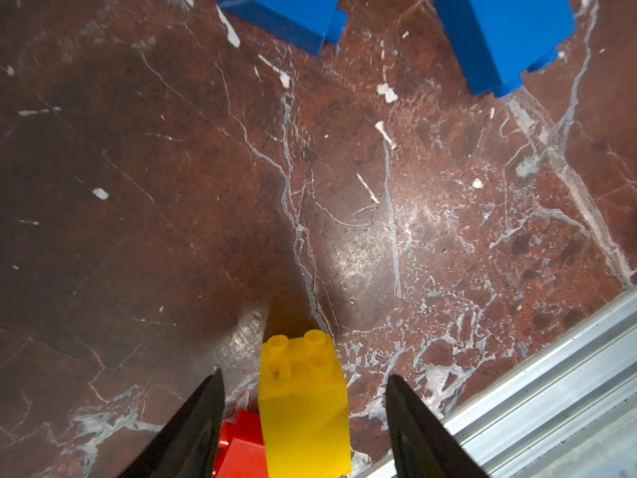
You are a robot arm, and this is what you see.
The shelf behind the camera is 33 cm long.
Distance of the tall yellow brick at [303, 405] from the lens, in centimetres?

Approximately 9.6 centimeters.

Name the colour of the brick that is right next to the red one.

yellow

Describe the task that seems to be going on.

picking up toy bricks

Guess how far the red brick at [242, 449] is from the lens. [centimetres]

Approximately 11.5 centimeters.

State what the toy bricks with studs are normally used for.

They are normally used for building things by snapping them together.

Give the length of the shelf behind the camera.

The shelf behind the camera is 33 cm long.

